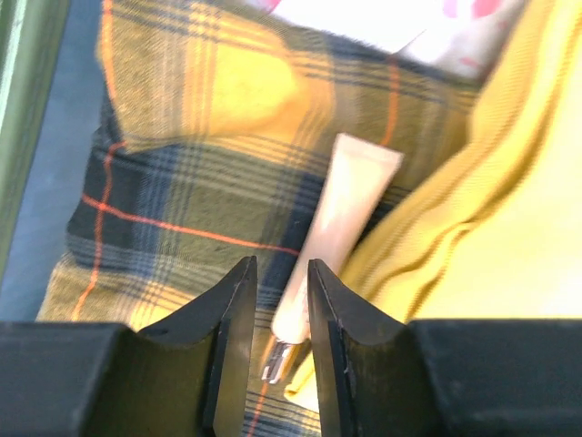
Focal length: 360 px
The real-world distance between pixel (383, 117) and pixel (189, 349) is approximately 11.5 cm.
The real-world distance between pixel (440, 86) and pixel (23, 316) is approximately 22.0 cm.
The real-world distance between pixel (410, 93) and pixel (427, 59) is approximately 2.9 cm.
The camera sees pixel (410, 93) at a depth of 13.6 cm.
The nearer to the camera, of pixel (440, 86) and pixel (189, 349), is pixel (189, 349).
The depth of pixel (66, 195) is 16.8 cm.
